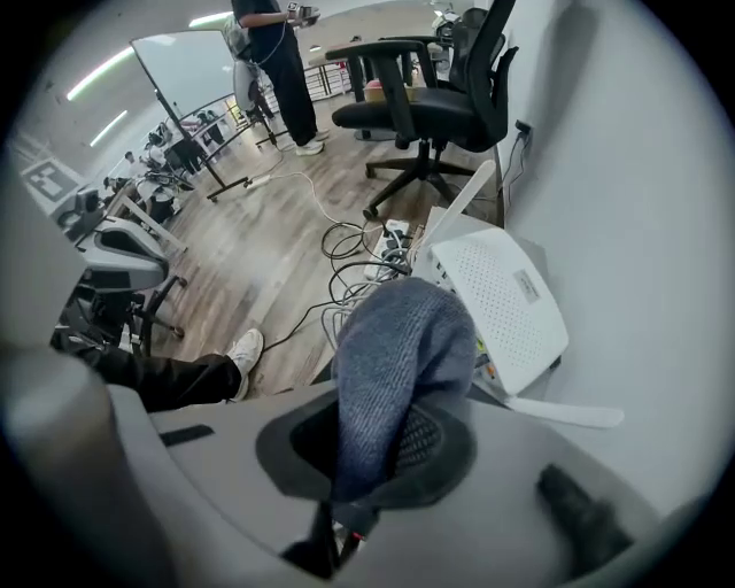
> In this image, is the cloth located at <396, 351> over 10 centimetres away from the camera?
No.
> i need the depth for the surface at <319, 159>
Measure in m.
About 1.208 metres.
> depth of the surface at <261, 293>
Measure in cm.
About 73.3 centimetres.
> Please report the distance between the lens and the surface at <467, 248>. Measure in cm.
About 18.4 centimetres.
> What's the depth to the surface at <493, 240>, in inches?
About 7.3 inches.
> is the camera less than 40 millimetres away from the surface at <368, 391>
No.
